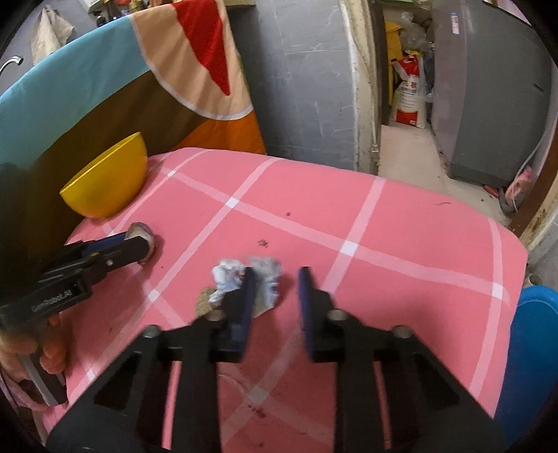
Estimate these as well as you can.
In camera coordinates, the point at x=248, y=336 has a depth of 7.8 centimeters.
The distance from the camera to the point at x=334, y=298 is 11.3 centimeters.
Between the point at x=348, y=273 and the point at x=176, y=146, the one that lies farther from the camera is the point at x=176, y=146.
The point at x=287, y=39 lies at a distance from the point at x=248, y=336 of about 56.3 centimeters.
